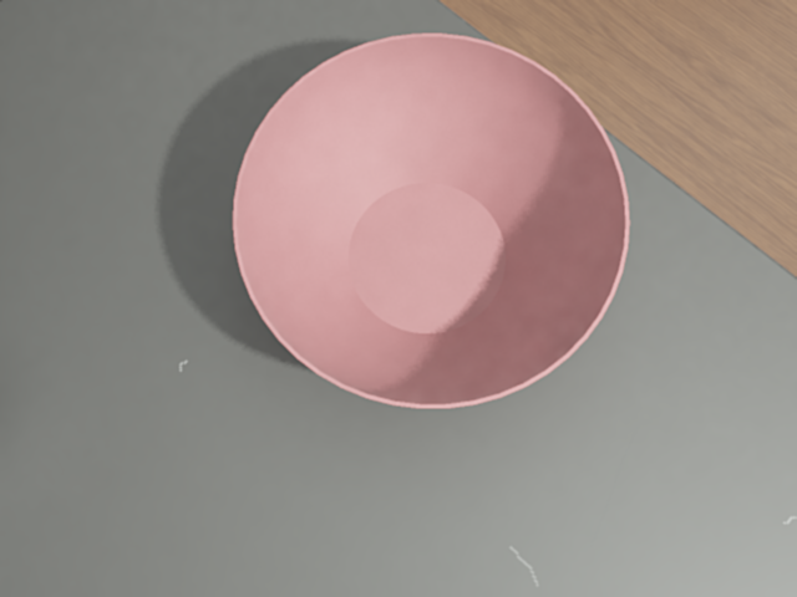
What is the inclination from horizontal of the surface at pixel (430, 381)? 54 degrees
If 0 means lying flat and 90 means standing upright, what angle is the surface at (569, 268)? 53 degrees
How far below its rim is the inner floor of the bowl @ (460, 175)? 0.050 m
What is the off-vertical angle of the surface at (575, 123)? 17 degrees
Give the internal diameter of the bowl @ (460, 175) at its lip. 0.124 m
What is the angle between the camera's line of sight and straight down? 14 degrees
